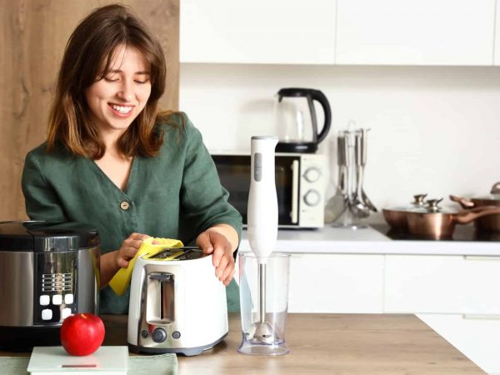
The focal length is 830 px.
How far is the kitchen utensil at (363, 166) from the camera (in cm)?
313.3
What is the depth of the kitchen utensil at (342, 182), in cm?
320.7
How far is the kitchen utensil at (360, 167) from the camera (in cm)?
313.7
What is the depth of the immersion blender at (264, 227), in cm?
136.5
